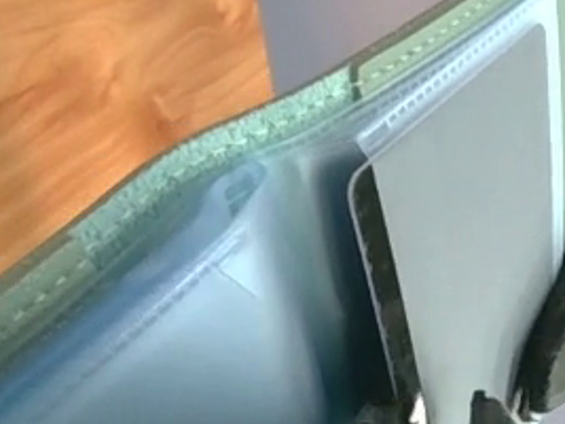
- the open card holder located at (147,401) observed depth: 97 millimeters
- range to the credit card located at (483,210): 151 millimeters
